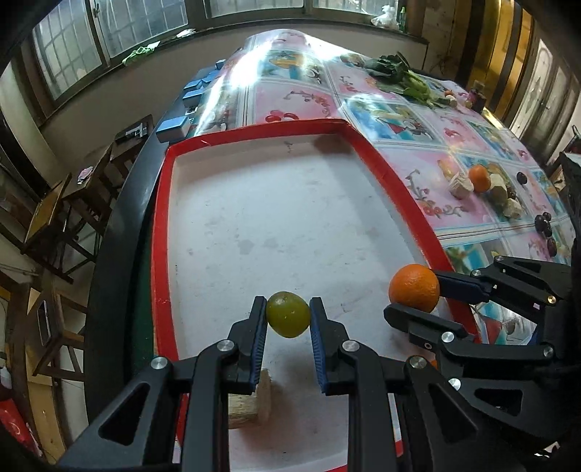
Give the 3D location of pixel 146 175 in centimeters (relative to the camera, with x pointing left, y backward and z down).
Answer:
(18.0, -23.3, -8.8)

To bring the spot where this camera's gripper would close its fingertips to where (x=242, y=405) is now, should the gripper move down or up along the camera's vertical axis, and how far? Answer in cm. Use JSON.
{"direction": "down", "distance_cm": 4.7}

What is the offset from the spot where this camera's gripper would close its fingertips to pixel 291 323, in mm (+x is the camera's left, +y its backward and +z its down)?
(-2, 23, 4)

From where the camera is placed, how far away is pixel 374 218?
0.19m

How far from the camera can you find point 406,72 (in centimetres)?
33.5

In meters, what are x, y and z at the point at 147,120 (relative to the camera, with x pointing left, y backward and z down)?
(0.754, -0.891, -0.670)

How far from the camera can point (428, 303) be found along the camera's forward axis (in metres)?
0.12

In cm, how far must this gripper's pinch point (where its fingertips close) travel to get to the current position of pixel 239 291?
4.4

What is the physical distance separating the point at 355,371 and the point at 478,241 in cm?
21.7

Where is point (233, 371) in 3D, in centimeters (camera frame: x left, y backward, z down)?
(2.0, -7.1, 4.6)

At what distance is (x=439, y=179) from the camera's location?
219 mm

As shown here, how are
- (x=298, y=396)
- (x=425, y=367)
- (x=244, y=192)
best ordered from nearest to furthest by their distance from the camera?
(x=425, y=367) < (x=298, y=396) < (x=244, y=192)

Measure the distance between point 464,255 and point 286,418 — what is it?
21.0 cm

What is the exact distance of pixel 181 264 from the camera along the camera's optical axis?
166 mm

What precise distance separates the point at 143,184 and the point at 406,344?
31.2 cm

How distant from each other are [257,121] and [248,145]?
5.5 centimetres

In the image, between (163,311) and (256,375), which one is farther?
(163,311)

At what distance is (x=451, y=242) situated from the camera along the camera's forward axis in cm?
17.7

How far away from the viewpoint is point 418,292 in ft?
0.38

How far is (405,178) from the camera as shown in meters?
0.22

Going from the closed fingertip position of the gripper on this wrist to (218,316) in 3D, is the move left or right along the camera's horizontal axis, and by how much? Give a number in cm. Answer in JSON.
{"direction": "left", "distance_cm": 4.9}

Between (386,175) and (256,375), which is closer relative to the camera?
(256,375)

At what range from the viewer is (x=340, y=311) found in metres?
0.15

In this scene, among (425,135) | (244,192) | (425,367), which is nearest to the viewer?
(425,367)

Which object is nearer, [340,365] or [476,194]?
[340,365]

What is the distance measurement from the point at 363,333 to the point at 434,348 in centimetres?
5.7

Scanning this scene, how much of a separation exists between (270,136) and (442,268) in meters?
0.21
